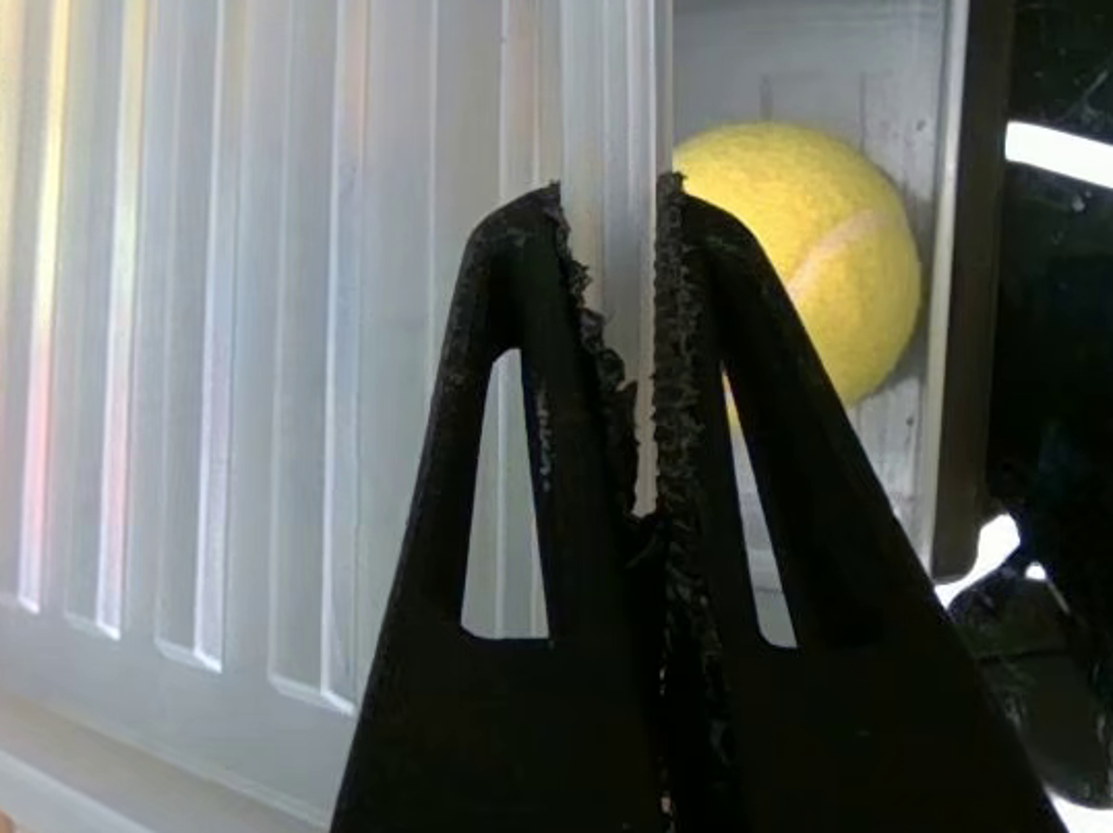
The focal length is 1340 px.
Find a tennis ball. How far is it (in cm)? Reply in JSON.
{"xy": [772, 170], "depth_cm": 25.7}
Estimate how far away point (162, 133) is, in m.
0.214
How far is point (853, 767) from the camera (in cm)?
7.4
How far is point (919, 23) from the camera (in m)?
0.276
